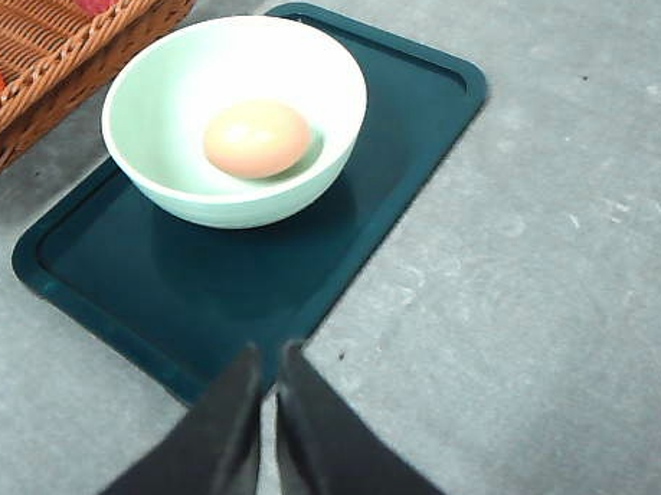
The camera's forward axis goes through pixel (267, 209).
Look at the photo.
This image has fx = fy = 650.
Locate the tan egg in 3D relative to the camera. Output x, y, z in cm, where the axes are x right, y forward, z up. -0.5, 33.3, 3.6
